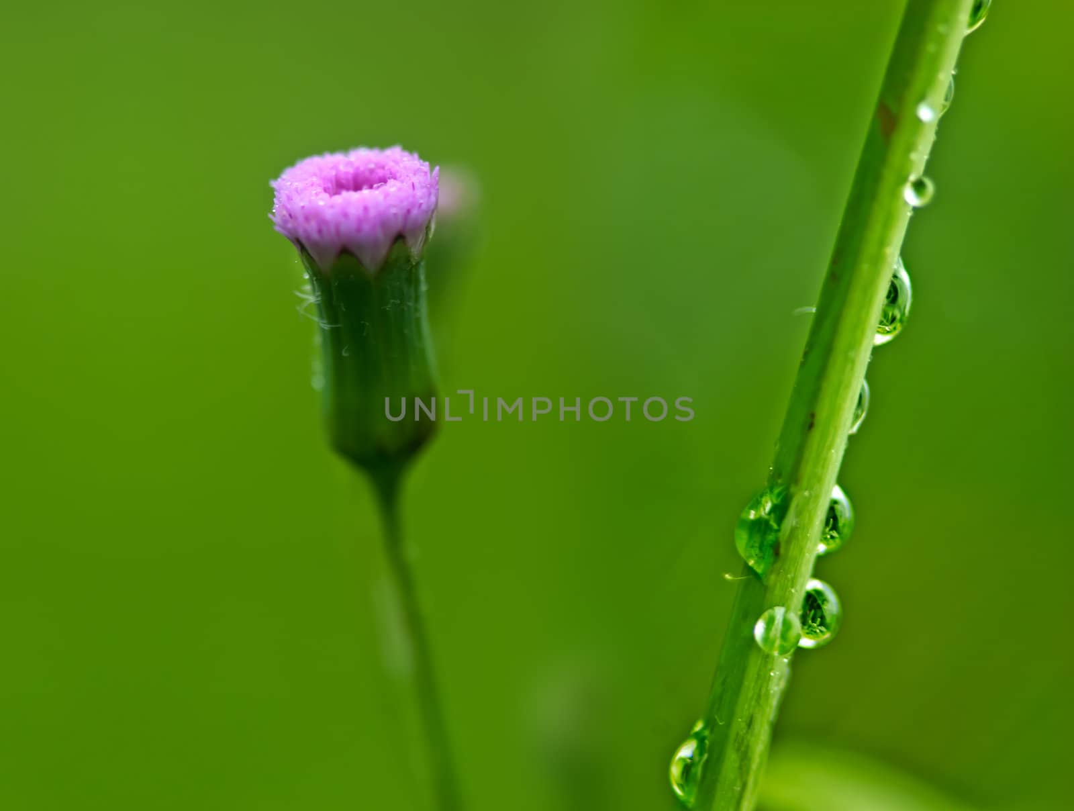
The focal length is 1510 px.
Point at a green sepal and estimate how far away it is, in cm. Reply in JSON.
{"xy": [374, 356], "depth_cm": 7.0}
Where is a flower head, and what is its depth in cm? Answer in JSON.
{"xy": [356, 204], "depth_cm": 6.6}
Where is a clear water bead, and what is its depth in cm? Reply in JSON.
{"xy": [762, 528], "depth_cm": 5.2}
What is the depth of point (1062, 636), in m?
0.085
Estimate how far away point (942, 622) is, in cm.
8.9
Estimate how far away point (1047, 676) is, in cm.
8.4
